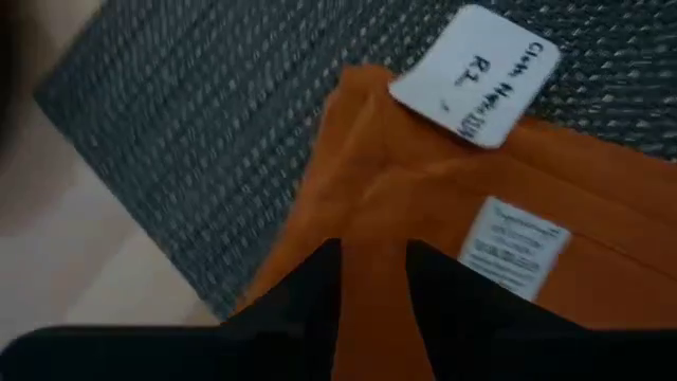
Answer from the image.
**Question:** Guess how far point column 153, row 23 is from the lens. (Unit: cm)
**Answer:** 15.5 cm.

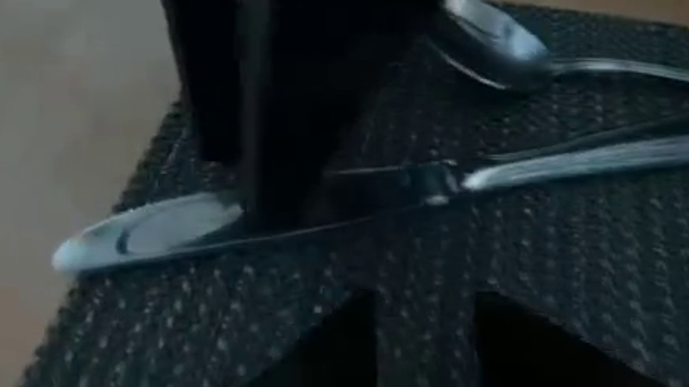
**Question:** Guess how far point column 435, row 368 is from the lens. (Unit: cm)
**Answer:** 12.5 cm.

